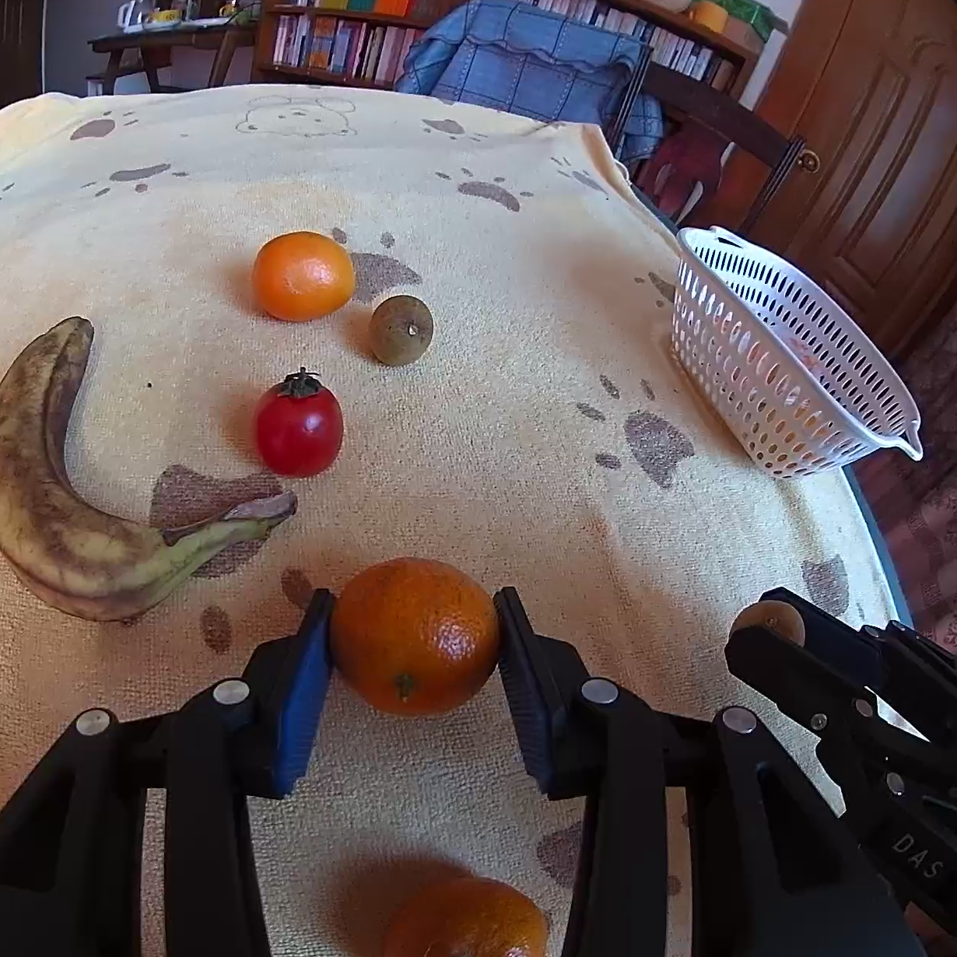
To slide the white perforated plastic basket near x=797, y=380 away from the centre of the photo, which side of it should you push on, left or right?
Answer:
left
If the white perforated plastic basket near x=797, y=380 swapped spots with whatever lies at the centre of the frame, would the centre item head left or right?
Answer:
right
